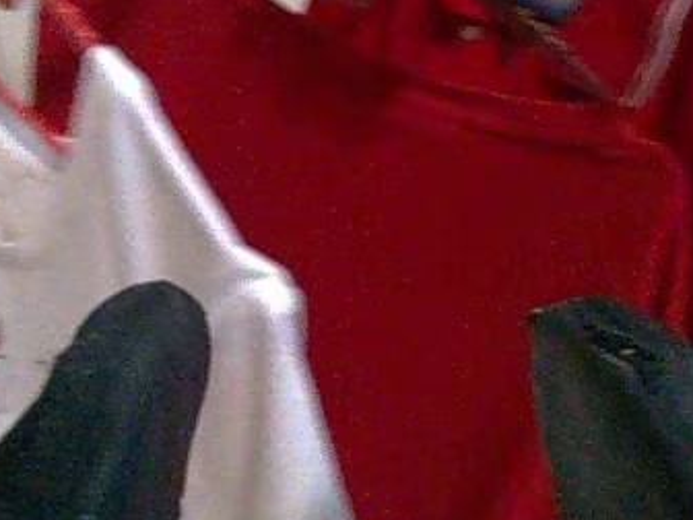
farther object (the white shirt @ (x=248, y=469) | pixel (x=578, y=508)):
The white shirt @ (x=248, y=469).
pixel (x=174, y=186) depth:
23.6 cm.
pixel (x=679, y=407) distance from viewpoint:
7.2 cm.
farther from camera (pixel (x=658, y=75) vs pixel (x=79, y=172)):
Pixel (x=658, y=75).
